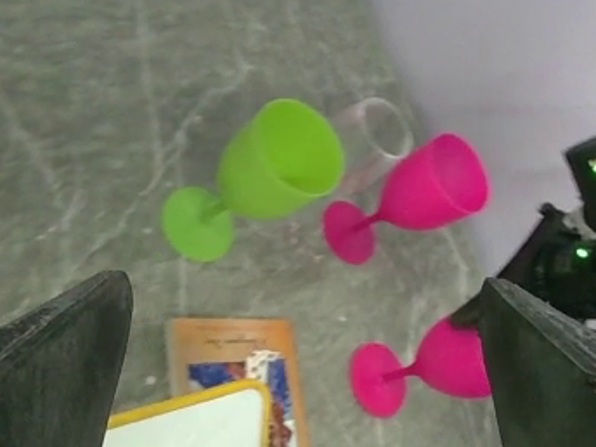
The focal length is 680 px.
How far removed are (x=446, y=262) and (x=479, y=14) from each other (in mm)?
319

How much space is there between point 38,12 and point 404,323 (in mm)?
487

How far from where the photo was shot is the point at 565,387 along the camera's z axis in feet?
0.329

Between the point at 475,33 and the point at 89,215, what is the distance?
0.551m

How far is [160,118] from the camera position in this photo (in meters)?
0.658

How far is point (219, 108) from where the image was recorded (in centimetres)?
70.8

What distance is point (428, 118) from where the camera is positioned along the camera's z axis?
3.079 ft

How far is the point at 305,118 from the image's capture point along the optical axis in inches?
21.53

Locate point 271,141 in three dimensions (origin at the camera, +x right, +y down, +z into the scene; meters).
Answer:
(-0.022, -0.068, 0.561)

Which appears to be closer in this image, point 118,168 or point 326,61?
point 118,168

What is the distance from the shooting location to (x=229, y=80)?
73.1cm

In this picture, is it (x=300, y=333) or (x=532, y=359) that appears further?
(x=300, y=333)

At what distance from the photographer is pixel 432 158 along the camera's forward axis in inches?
26.04

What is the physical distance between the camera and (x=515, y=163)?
2.805 ft

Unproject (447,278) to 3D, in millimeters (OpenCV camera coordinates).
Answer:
(183, 66, 827)

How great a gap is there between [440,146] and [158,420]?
0.379m

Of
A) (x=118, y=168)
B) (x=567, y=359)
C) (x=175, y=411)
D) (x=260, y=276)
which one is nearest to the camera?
(x=567, y=359)

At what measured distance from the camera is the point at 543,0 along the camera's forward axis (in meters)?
0.792

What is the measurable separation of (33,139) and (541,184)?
1.923ft

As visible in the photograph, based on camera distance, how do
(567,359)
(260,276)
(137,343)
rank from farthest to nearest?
1. (260,276)
2. (137,343)
3. (567,359)

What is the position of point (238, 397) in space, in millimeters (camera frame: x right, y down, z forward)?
(-39, 113, 445)

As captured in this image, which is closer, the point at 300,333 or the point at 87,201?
the point at 87,201

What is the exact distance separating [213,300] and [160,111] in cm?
19.2
